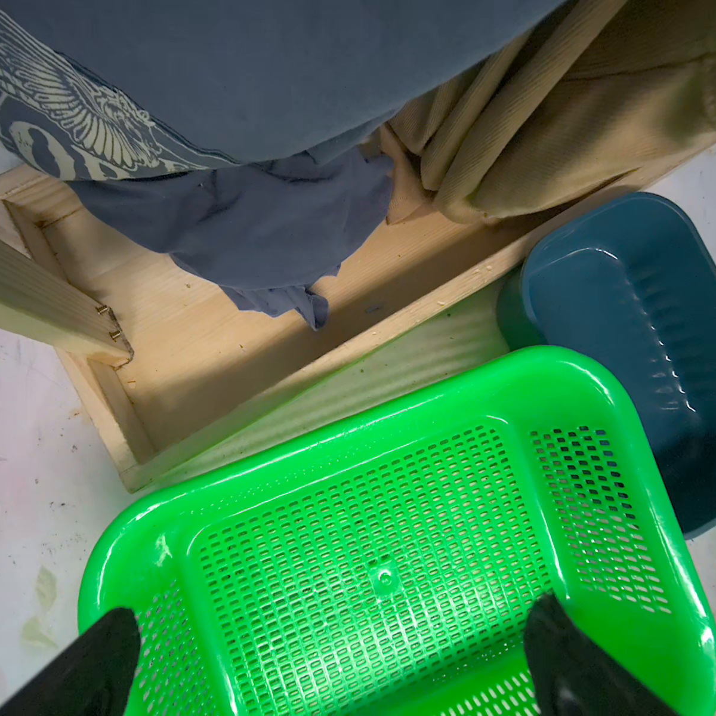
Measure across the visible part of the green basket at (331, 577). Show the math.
Real span ≈ 36.3 cm
Edge pixels: (105, 531), (679, 531)
Span in the image = 679 - 105 = 574 px
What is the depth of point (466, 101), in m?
0.244
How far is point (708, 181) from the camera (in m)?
0.405
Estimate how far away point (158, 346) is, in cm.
33.7
